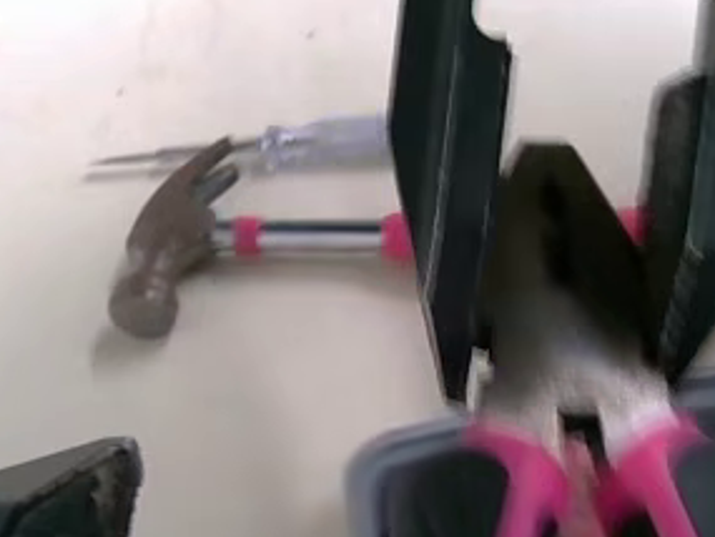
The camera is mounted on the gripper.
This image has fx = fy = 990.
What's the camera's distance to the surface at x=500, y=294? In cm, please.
13.8 centimeters

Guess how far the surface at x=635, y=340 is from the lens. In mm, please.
133 millimeters

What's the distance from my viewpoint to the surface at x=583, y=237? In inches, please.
5.7 inches

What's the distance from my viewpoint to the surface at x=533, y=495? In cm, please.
10.9 centimeters

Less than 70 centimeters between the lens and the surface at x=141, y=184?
yes

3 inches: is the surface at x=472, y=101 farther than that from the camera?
yes

